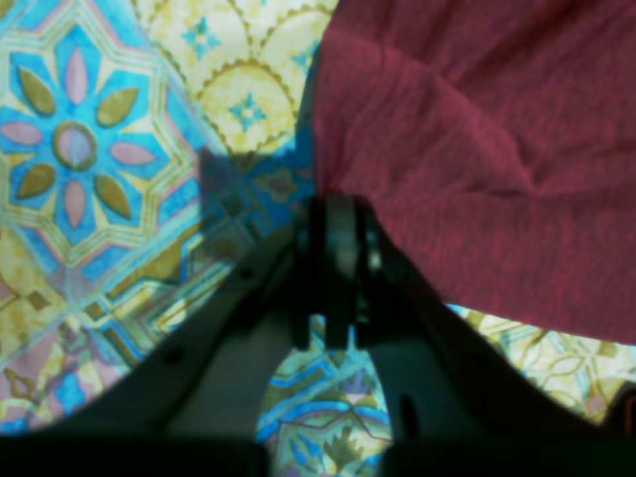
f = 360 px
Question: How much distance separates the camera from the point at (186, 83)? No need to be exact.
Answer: ~13 cm

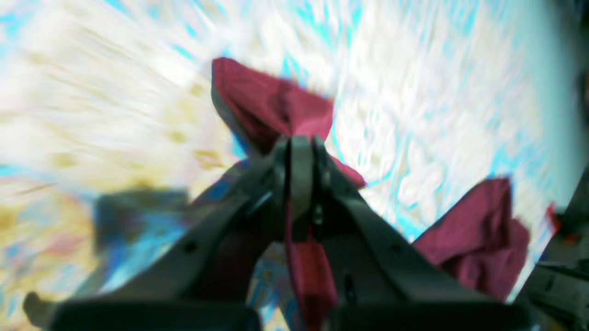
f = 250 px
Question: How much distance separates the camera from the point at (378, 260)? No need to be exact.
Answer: ~6 cm

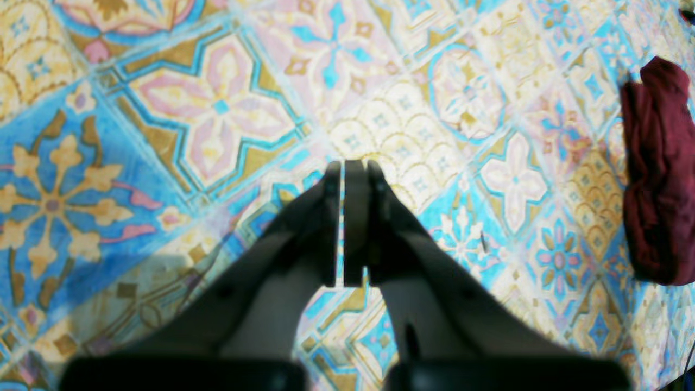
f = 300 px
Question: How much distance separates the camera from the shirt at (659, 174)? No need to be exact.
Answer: ~33 cm

